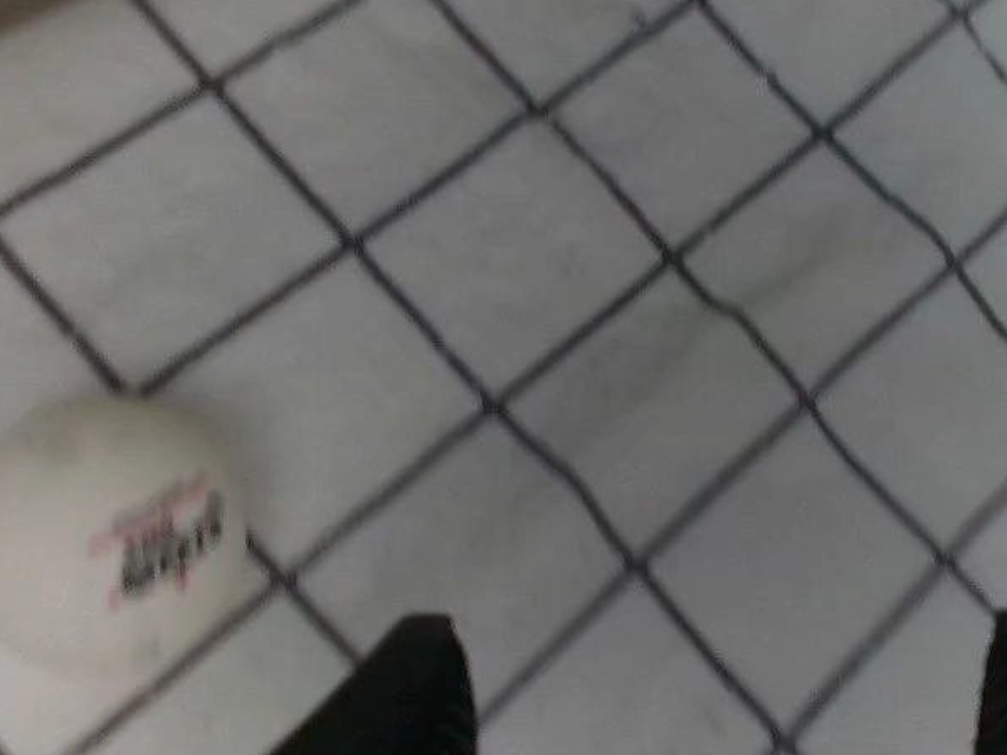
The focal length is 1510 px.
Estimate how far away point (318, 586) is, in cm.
25.4
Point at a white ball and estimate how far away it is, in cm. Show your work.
Pixel: (101, 520)
Edges: (102, 397), (102, 670)
Apparent size = 670 - 397 = 273 px
Actual size ≈ 4.0 cm
Depth = focal length · actual size / apparent size = 1510 · 4.0 / 273 = 22.1 cm
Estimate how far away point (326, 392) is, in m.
0.262
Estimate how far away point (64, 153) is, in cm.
26.8
